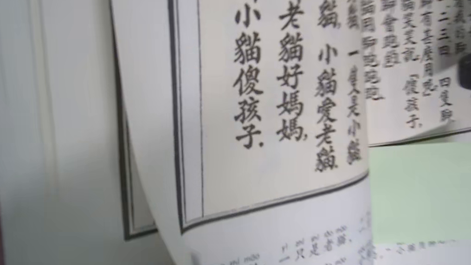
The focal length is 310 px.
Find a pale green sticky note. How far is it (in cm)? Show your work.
Position in the image: (426, 177)
Opposite edges: (425, 143), (428, 241)
Size in the image = √((428 - 425)² + (241 - 143)²) = 98 px
Actual size ≈ 5.7 cm
Distance from the camera = focal length · actual size / size in the image = 310 · 5.7 / 98 = 18.0 cm
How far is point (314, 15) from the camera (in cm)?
12.9
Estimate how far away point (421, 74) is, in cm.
17.5
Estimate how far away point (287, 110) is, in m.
0.12
